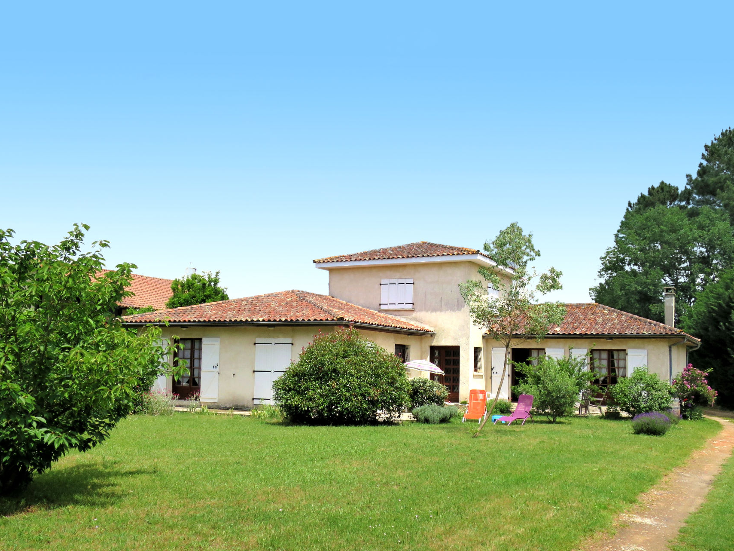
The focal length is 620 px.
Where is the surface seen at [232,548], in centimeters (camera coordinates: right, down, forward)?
(-123, 250, 570)

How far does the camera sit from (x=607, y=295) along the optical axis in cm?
4480

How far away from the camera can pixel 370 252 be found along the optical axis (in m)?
26.9

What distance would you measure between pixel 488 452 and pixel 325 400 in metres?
5.71

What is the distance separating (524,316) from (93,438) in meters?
10.2

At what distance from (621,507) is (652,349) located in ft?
57.0

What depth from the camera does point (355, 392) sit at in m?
16.5

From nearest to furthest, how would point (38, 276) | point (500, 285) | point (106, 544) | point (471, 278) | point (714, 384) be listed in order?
point (106, 544)
point (38, 276)
point (500, 285)
point (471, 278)
point (714, 384)

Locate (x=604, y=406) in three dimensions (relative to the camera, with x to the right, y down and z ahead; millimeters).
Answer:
(9258, 5093, 23739)

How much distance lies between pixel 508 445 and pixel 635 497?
4603 millimetres

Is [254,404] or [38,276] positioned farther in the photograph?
[254,404]

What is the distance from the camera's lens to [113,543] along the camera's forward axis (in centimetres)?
579

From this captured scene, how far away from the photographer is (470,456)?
1128 centimetres

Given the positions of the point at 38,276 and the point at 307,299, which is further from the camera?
the point at 307,299

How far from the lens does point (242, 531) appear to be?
6.23 m

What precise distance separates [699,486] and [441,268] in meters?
15.9

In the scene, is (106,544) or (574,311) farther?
(574,311)

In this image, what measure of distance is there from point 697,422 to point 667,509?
1555 centimetres

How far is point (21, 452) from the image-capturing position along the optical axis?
700cm

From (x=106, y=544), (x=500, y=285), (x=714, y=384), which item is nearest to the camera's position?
(x=106, y=544)

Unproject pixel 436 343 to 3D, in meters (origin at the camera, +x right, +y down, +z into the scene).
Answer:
(2.79, 2.73, 24.76)

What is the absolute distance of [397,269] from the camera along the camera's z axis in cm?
2561

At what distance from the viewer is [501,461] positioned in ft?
35.1
